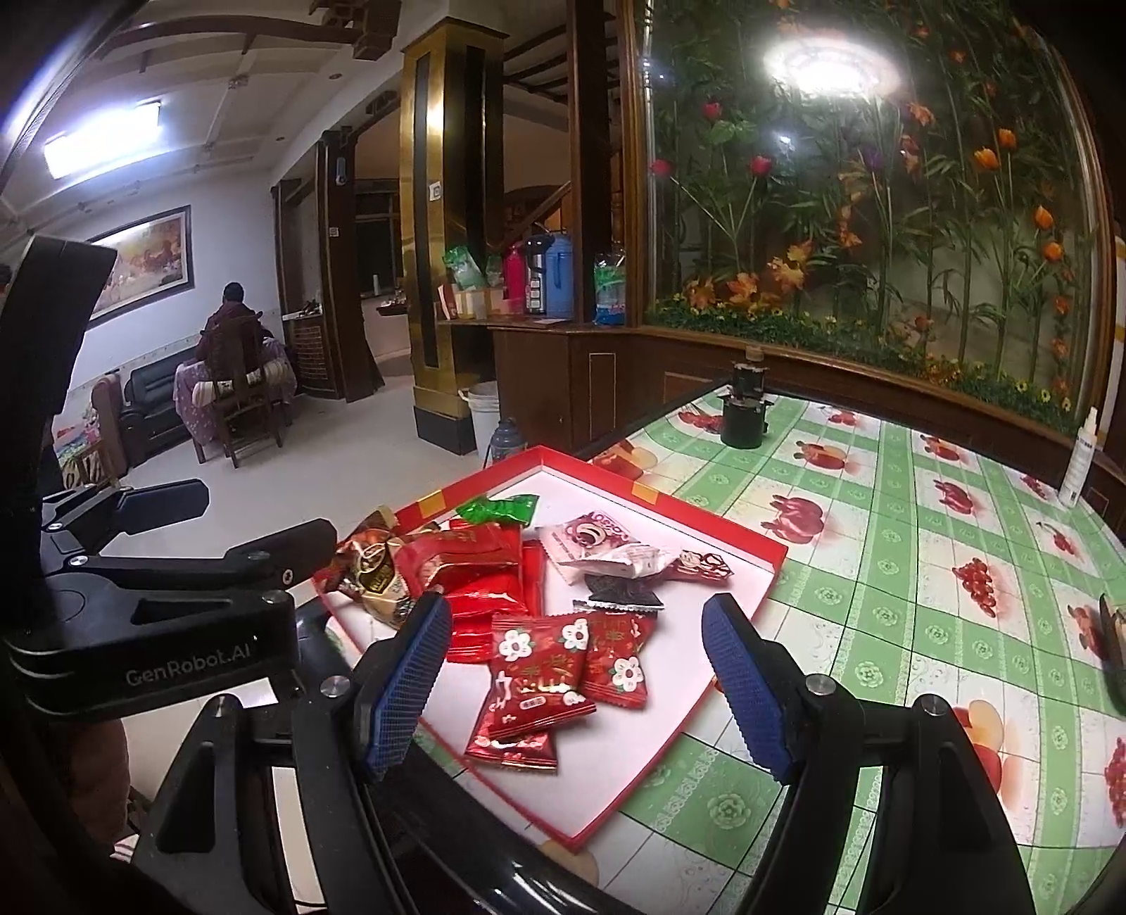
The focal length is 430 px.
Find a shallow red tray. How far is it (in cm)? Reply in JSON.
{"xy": [761, 564], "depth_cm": 32.0}
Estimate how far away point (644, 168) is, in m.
1.27
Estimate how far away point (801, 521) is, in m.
0.38
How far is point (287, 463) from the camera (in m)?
2.32
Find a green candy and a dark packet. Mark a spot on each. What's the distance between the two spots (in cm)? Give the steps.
Green candy: pixel (497, 509), depth ~ 30.1 cm
Dark packet: pixel (623, 592), depth ~ 26.1 cm
Difference across the image ~ 9.8 cm
Depth difference = 30.1 - 26.1 = 4.0 cm
Straight-line distance = sqrt(difference across the image**2 + depth difference**2) = sqrt(9.8**2 + 4.0**2) = 10.6 cm
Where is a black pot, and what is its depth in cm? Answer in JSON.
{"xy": [743, 423], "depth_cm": 51.9}
